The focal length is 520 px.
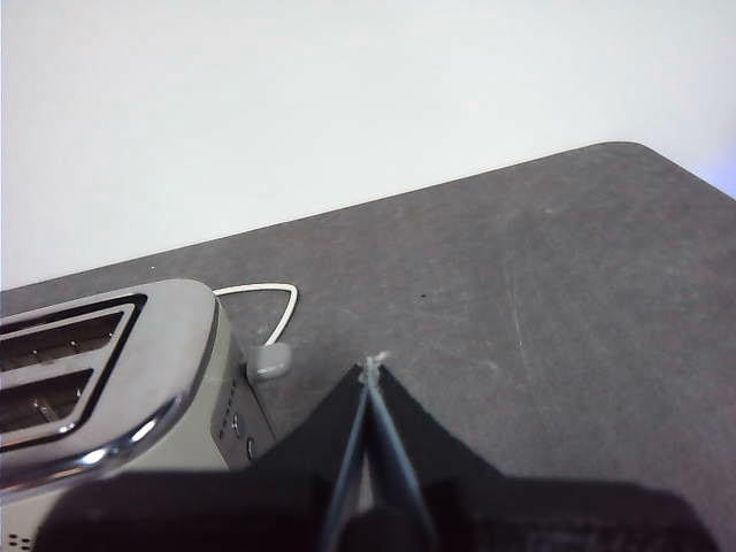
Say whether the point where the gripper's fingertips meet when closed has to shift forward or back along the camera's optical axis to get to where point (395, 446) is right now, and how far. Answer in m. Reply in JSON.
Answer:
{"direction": "back", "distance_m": 0.044}

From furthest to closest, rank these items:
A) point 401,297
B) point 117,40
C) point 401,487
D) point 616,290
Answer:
point 117,40
point 401,297
point 616,290
point 401,487

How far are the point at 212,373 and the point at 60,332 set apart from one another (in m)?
0.12

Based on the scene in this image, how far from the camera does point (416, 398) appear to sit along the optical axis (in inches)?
17.99

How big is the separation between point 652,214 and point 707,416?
306 mm

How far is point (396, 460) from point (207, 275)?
693 millimetres

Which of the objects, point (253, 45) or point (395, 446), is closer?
point (395, 446)

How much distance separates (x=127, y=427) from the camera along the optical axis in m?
0.23

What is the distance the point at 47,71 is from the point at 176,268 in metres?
0.31

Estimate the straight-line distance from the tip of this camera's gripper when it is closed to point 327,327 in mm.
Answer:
444

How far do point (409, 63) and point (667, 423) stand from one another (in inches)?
21.84

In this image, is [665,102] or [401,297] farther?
[665,102]

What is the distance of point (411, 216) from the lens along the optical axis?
29.63 inches

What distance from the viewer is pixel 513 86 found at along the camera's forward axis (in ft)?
2.47

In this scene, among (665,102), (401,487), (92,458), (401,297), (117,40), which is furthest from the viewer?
(665,102)

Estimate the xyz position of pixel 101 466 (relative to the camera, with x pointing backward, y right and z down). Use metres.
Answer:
(-0.225, -0.119, 0.083)

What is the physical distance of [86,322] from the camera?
32.1 centimetres

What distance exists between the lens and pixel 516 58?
2.399 feet

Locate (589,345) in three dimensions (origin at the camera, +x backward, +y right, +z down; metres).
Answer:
(-0.464, 0.189, 0.064)

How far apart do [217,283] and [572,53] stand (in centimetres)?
58.9

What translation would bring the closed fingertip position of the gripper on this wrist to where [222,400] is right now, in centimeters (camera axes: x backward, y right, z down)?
(-14.8, -8.4, 4.3)

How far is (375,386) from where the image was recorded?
0.374 ft

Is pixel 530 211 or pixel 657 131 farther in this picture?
pixel 657 131

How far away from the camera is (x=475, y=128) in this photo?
2.561 ft

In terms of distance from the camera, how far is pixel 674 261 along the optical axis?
535mm

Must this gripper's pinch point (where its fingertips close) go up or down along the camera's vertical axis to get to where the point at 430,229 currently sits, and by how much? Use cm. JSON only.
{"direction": "up", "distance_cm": 8.7}

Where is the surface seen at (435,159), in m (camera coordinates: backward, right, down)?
(-0.802, 0.090, -0.178)
